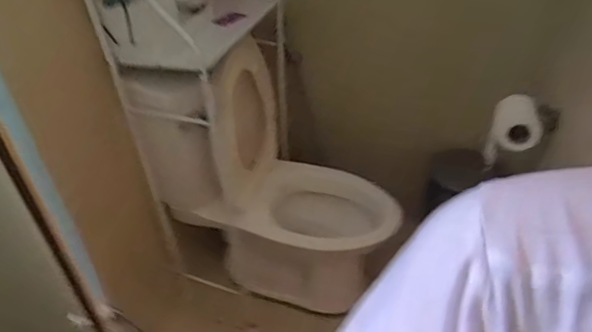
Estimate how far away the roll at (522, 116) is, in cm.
104.1
